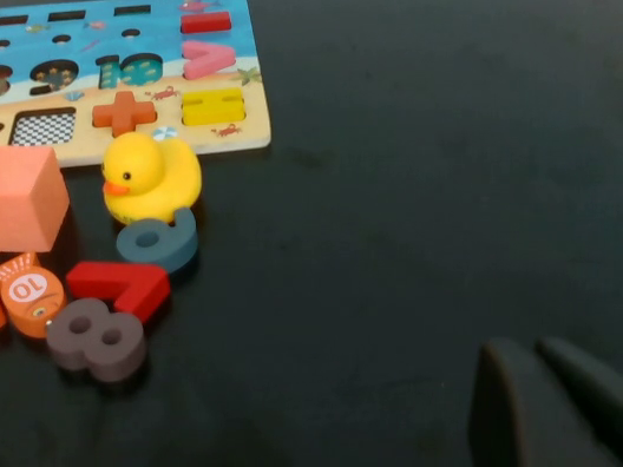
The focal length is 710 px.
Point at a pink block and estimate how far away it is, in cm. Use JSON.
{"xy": [207, 57], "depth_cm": 40.9}
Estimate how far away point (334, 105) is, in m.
0.370
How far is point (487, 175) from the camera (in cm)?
32.1
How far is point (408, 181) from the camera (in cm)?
32.1
